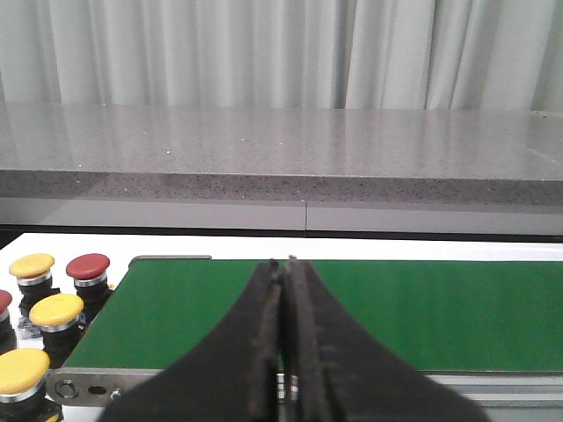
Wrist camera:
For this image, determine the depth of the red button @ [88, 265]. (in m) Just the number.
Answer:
0.398
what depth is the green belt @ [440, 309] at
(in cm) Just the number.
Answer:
34.4
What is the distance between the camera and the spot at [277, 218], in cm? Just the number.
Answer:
62.3
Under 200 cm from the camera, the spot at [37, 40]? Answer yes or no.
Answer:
Yes
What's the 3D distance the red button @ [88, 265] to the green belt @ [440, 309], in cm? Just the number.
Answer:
30.9
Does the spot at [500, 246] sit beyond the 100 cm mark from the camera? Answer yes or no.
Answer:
No
